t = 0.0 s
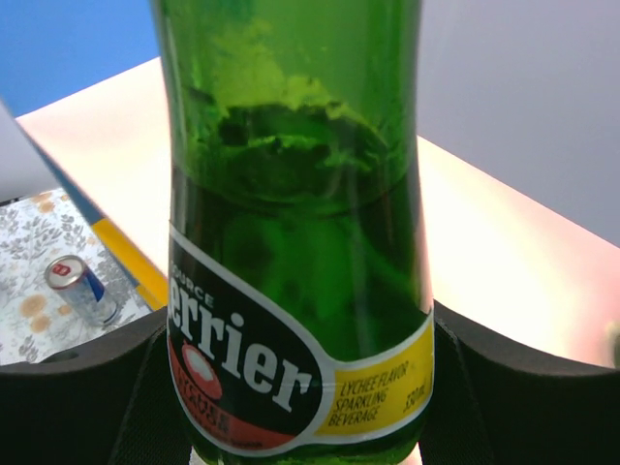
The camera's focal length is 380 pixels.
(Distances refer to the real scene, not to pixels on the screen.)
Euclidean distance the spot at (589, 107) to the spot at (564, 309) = 32 cm
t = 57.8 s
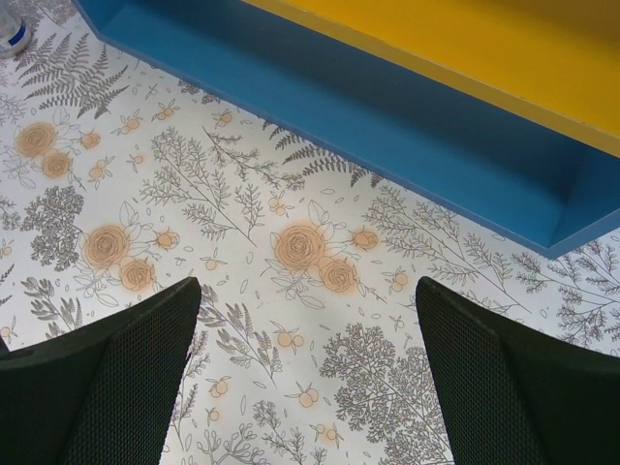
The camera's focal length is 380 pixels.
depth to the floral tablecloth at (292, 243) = 33 cm
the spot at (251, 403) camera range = 29 cm
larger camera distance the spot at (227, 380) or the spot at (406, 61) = the spot at (227, 380)
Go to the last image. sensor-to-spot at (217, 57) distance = 39 cm
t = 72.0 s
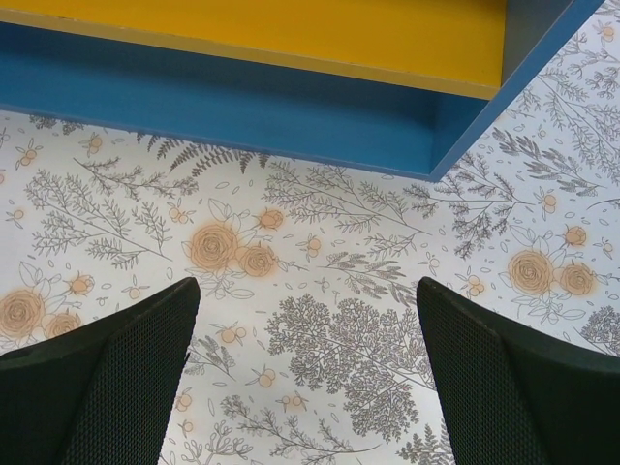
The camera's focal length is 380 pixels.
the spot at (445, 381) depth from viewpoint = 12 cm
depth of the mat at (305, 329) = 32 cm
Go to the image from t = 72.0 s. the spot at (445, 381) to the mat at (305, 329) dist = 21 cm
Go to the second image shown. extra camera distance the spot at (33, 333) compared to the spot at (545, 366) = 25 cm
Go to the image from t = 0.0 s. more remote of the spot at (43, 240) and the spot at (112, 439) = the spot at (43, 240)
